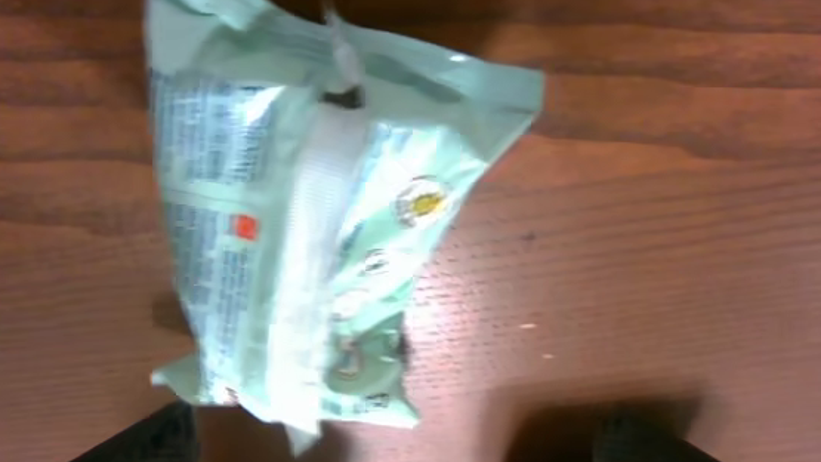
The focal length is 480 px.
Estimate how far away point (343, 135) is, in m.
0.094
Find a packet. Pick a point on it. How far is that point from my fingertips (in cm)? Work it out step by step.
Where the fingertips would meet: at (387, 429), depth ≈ 9.5 cm
Packet: at (317, 215), depth ≈ 9.9 cm
Ahead = object depth - fingertip depth = 9.9 - 9.5 = 0.4 cm
Right of the fingertips ≈ -1.5 cm
Down from the fingertips ≈ -4.3 cm
Straight-line distance = sqrt(ahead^2 + right^2 + down^2) = sqrt(0.4^2 + (-1.5)^2 + (-4.3)^2) = 4.6 cm
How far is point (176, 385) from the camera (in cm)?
16.1
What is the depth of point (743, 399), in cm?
20.2
